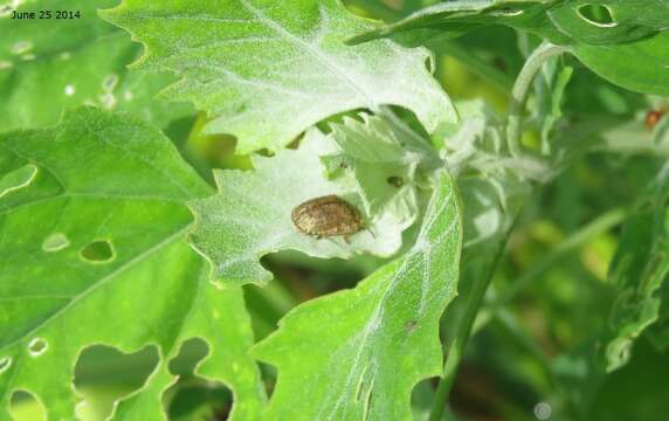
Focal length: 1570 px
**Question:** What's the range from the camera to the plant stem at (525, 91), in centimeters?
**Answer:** 13.3 centimeters

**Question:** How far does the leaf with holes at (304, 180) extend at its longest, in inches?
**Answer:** 0.8 inches

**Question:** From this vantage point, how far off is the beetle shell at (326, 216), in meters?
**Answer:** 0.130 meters

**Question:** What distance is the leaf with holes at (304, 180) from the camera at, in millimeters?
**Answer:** 135 millimeters

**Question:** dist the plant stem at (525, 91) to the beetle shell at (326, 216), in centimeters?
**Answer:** 2.0 centimeters

